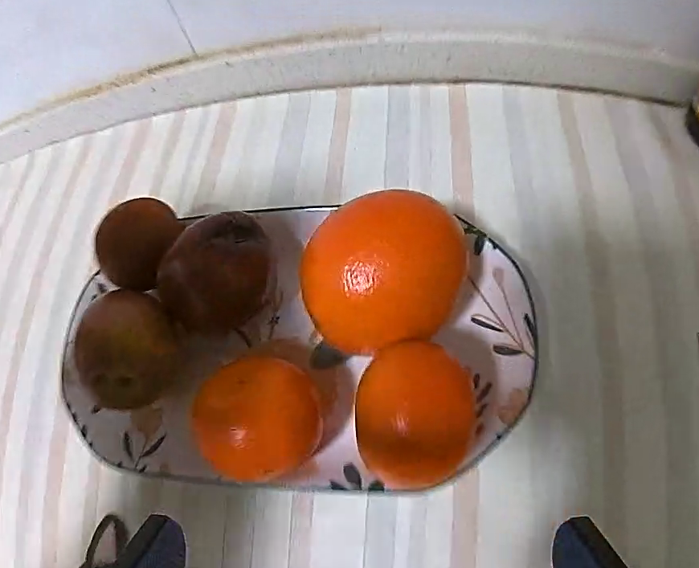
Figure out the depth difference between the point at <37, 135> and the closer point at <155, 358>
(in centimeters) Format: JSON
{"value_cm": 16.9}

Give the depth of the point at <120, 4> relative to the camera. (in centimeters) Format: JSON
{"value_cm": 30.7}

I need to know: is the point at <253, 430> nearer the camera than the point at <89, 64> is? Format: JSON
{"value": true}

